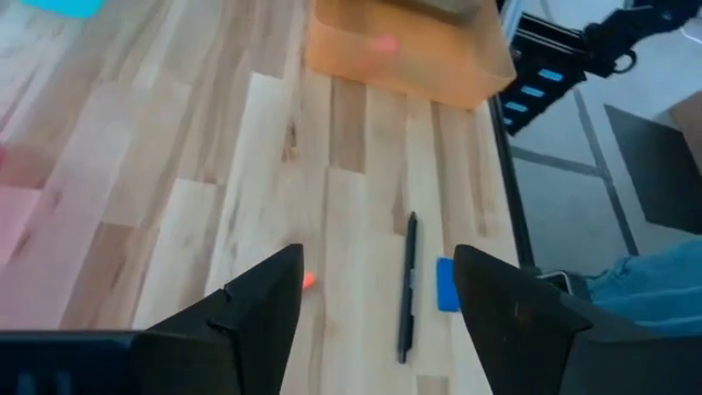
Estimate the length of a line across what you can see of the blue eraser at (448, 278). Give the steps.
Actual span ~ 5.2 cm
Opposite edges: (448, 258), (448, 311)
Span in the image = 311 - 258 = 53 px
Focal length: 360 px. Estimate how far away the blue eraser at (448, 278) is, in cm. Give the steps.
Distance from the camera = focal length * actual span / span in the image = 360 * 5.2 / 53 = 35.3 cm
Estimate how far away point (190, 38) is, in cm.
38.5
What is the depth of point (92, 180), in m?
0.291
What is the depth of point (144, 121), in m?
0.327
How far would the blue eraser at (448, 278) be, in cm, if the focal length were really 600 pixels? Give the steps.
Distance from the camera = focal length * actual span / span in the image = 600 * 5.2 / 53 = 58.9 cm
